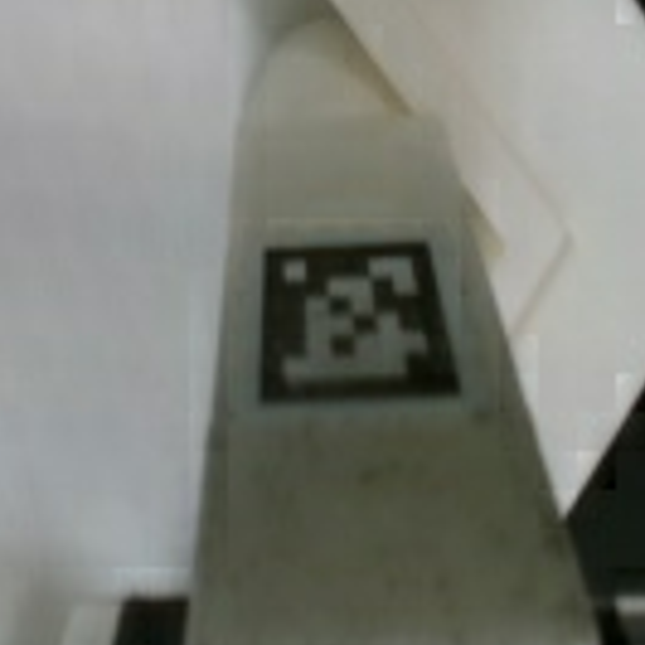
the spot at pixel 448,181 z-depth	99 millimeters.
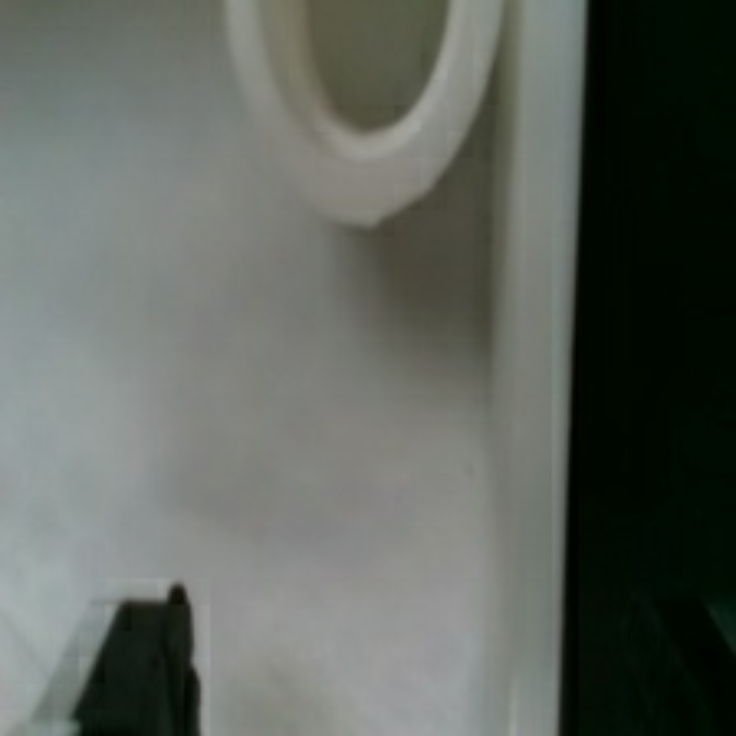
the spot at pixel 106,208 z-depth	95 millimeters.
